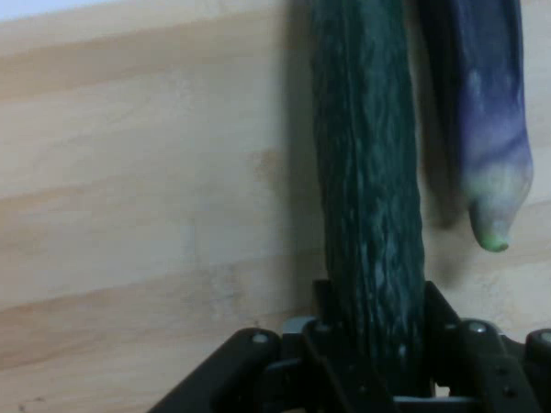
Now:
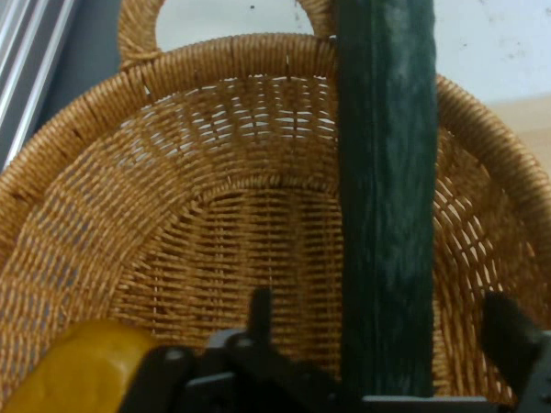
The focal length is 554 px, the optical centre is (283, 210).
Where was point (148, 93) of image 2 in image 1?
out of view
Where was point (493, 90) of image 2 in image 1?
out of view
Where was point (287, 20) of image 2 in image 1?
out of view
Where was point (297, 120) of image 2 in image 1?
out of view
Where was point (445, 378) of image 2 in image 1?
out of view
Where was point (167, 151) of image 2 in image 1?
out of view
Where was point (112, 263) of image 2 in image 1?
out of view
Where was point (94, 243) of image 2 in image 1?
out of view
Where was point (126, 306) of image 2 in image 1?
out of view
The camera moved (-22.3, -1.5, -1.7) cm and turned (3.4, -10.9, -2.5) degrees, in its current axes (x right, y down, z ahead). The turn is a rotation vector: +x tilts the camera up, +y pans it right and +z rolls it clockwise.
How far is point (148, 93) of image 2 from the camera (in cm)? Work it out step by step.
In image 1: out of view, so can't triangulate
Depth by eye ≈ 27.9 cm
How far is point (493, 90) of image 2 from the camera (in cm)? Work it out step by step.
In image 1: out of view, so can't triangulate
Depth by eye ≈ 33.5 cm
